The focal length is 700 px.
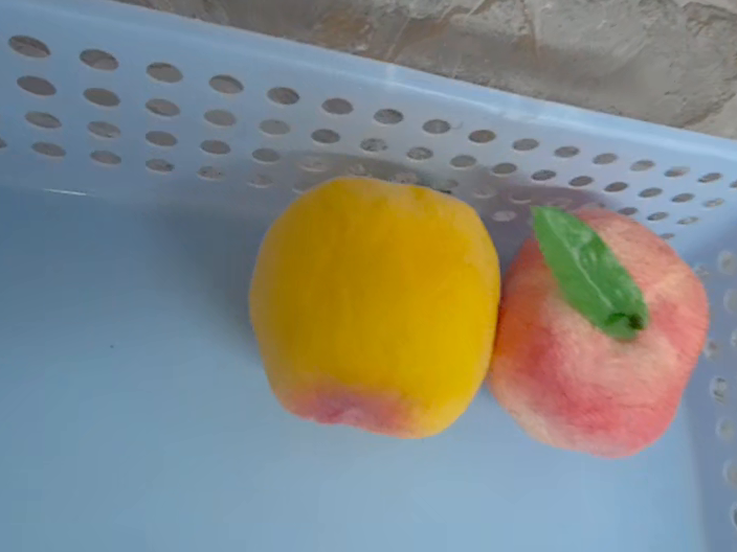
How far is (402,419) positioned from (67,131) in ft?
0.386

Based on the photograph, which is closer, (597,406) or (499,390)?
(597,406)

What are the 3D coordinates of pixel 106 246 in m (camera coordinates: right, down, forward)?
(-0.078, -0.010, 0.237)

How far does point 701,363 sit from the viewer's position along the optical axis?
268 mm

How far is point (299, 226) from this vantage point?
0.659ft

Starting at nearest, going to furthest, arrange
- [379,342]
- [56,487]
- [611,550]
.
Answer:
[379,342] < [56,487] < [611,550]

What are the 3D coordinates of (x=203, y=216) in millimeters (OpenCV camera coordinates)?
(-52, -19, 247)

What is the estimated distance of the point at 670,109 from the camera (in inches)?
12.76

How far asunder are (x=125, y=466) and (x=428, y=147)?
12.2cm

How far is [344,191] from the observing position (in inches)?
7.86

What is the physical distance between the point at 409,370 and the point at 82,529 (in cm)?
9.9

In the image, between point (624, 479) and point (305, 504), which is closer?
point (305, 504)

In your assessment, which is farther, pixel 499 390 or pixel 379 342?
pixel 499 390

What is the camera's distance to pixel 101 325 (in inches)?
9.04

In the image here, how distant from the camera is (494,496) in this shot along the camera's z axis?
24.4cm

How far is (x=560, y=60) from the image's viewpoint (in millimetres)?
314

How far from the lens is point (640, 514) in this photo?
0.839 ft

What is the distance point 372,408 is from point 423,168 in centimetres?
7.4

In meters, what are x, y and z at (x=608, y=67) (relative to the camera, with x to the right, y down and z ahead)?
(0.117, -0.095, 0.320)

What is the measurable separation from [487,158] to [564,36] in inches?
5.35

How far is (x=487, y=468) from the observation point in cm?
24.7

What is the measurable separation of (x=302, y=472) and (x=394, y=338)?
2.68 inches

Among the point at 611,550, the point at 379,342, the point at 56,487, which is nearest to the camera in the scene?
the point at 379,342
